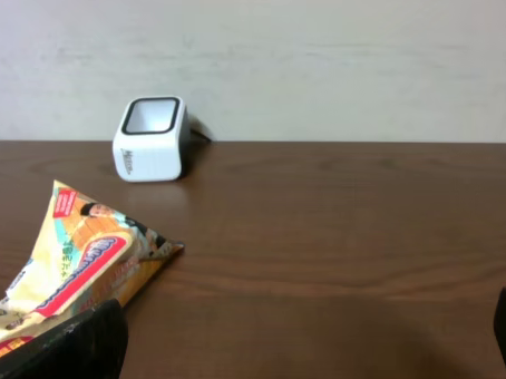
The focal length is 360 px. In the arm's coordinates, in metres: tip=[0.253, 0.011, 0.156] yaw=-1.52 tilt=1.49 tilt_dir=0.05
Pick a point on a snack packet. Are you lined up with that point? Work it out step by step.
Snack packet: pixel (73, 270)
Spot straight below the gripper: below the picture
Gap right in the picture ≈ -0.186 m
Gap up in the picture ≈ 0.154 m
Picture right, in the arm's axes = (cos(yaw), sin(yaw)) = (cos(-1.52), sin(-1.52)) = (0.051, -0.999)
Picture up, in the arm's axes = (-sin(yaw), cos(yaw)) = (0.999, 0.051)
Move = gap right * picture right + gap up * picture up = -0.186 * (0.051, -0.999) + 0.154 * (0.999, 0.051) = (0.144, 0.194) m
Target = tip + move = (0.253, 0.011) + (0.144, 0.194) = (0.397, 0.205) m
Length of the move = sqrt(0.144^2 + 0.194^2) = 0.242 m
Lined up (within 0.02 m)? 0.242 >= 0.02, so no
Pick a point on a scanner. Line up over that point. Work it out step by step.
Scanner: pixel (151, 138)
Spot straight below the gripper: below the picture
Gap right in the picture ≈ -0.200 m
Gap up in the picture ≈ 0.376 m
Picture right, in the arm's axes = (cos(yaw), sin(yaw)) = (cos(-1.52), sin(-1.52)) = (0.051, -0.999)
Picture up, in the arm's axes = (-sin(yaw), cos(yaw)) = (0.999, 0.051)
Move = gap right * picture right + gap up * picture up = -0.200 * (0.051, -0.999) + 0.376 * (0.999, 0.051) = (0.365, 0.219) m
Target = tip + move = (0.253, 0.011) + (0.365, 0.219) = (0.618, 0.230) m
Length of the move = sqrt(0.365^2 + 0.219^2) = 0.426 m
Lined up before moving (within 0.02 m)? 0.426 >= 0.02, so no
